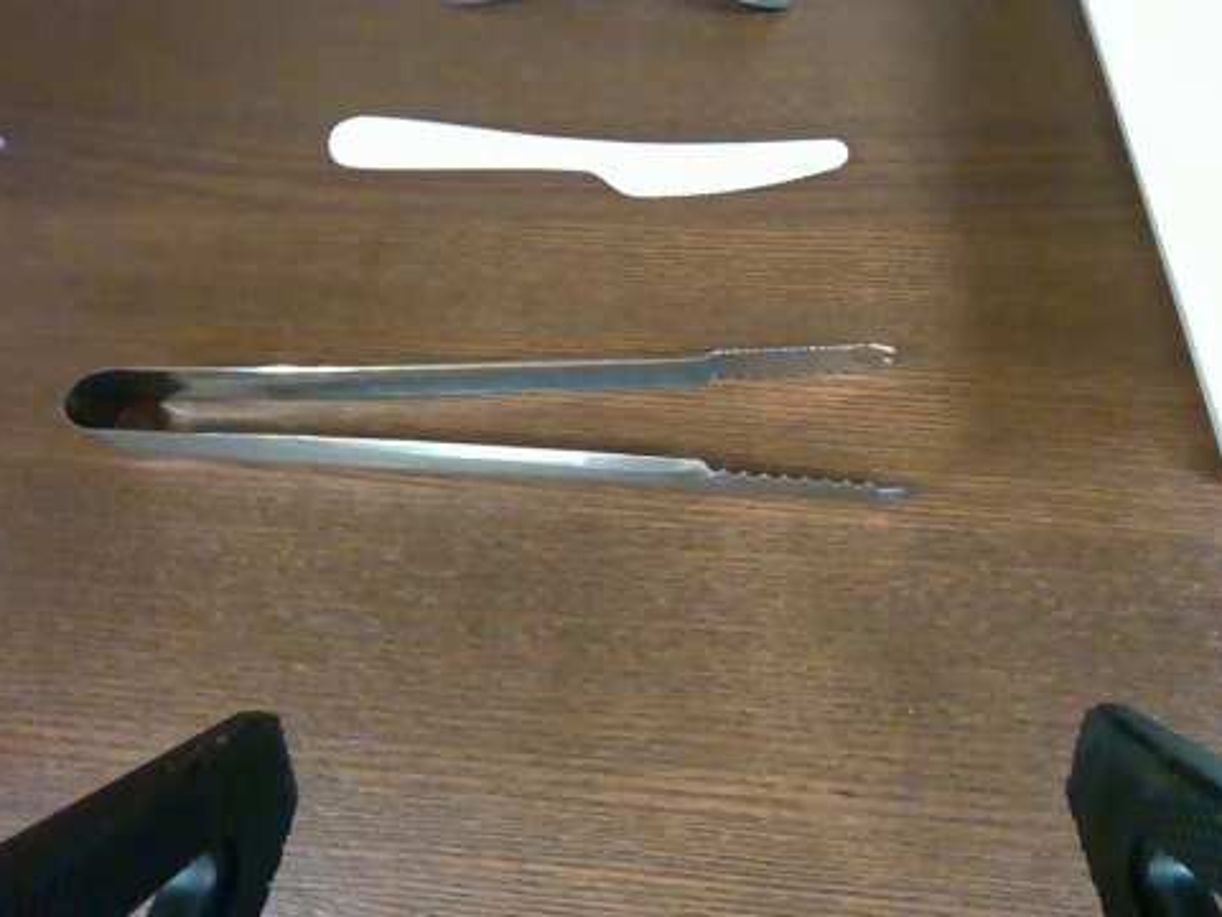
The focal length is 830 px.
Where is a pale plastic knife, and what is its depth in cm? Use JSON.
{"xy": [653, 169], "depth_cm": 26.7}
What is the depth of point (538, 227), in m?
0.26
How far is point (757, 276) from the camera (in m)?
0.24
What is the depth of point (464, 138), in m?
0.28
